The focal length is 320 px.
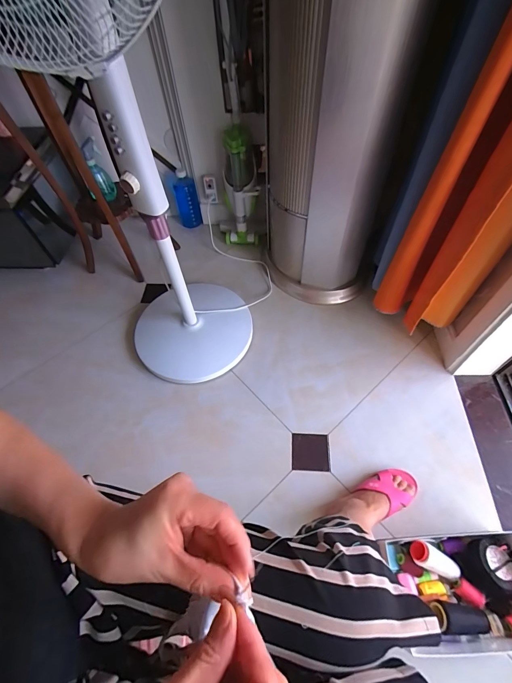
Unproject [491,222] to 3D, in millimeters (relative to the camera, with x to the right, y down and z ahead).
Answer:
(472, -239, 636)

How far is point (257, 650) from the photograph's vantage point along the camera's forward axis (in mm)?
191

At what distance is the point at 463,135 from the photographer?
58.1 cm

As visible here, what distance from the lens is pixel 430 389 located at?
37.00 inches

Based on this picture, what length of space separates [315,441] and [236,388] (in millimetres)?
276

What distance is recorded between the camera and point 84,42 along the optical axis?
15.14 inches

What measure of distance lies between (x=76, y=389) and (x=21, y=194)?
828 millimetres

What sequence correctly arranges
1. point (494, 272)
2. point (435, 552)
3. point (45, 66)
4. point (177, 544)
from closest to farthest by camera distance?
point (177, 544) → point (45, 66) → point (435, 552) → point (494, 272)

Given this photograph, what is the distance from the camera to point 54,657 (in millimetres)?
318

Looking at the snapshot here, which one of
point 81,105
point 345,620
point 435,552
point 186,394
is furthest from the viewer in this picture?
point 81,105

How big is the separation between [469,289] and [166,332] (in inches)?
34.66

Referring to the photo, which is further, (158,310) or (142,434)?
(158,310)

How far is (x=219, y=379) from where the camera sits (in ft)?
3.231

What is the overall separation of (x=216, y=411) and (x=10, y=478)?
660mm

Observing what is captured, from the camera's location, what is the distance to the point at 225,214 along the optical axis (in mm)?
1299

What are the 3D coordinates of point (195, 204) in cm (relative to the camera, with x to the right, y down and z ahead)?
(-25.1, -56.8, 131.6)

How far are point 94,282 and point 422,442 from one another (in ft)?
4.077

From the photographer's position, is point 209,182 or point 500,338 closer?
point 500,338

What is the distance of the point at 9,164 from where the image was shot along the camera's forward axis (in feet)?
4.001

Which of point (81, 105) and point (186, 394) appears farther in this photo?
point (81, 105)

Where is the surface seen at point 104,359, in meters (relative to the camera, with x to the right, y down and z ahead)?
(-0.497, 0.059, 1.040)

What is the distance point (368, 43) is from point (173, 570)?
0.837m

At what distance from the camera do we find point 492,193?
602 mm
